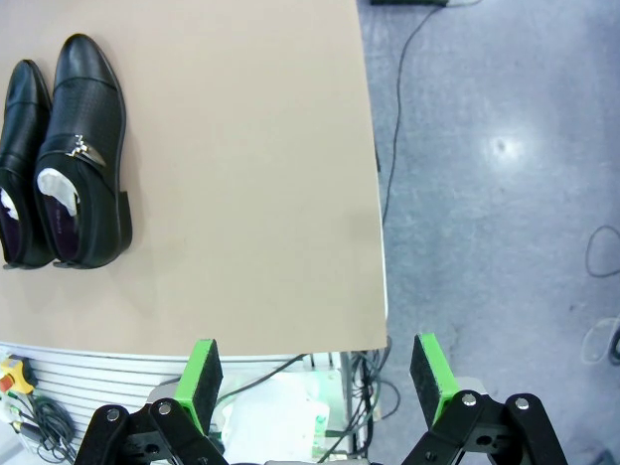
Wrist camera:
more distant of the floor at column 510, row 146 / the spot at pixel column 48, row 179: the floor at column 510, row 146
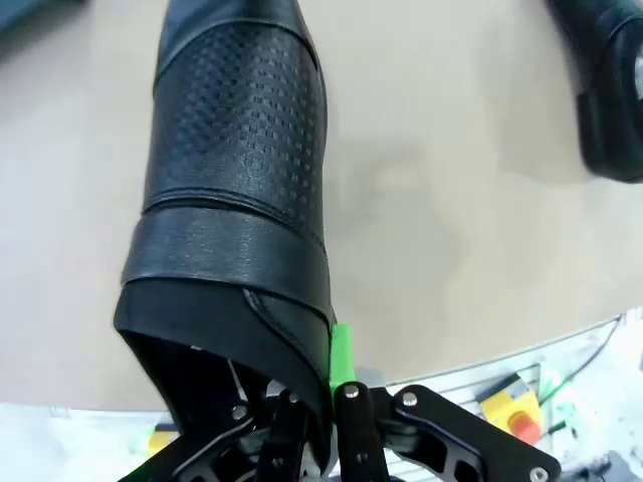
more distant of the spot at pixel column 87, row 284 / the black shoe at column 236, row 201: the spot at pixel column 87, row 284
